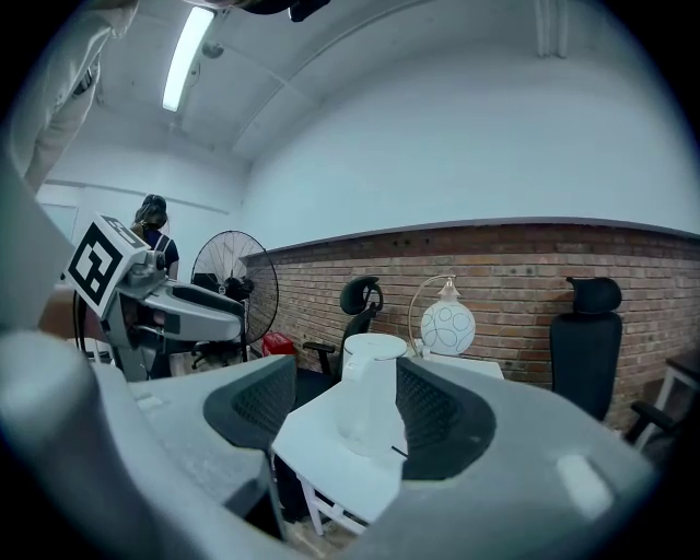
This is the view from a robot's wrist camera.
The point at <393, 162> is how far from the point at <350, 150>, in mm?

398 mm

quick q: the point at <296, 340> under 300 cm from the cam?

Yes

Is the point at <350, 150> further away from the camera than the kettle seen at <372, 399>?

Yes

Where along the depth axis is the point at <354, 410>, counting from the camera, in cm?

23.1 cm

